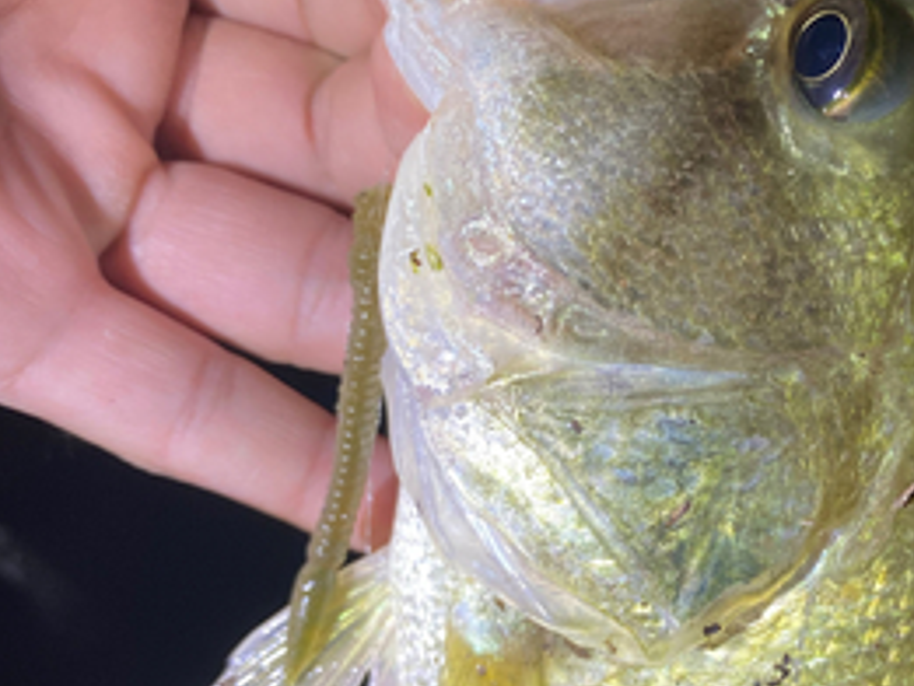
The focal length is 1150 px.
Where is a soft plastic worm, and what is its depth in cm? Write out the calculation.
Position in the image: (348, 446)
Edge pixels: (292, 684), (386, 187)
Apparent span = √((386 - 292)² + (684 - 187)²) = 506 px
Physical span ≈ 8.5 cm
Depth = focal length · physical span / apparent span = 1150 · 8.5 / 506 = 19.3 cm
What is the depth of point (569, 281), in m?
0.154
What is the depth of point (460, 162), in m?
0.155
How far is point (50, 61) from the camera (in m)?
0.230
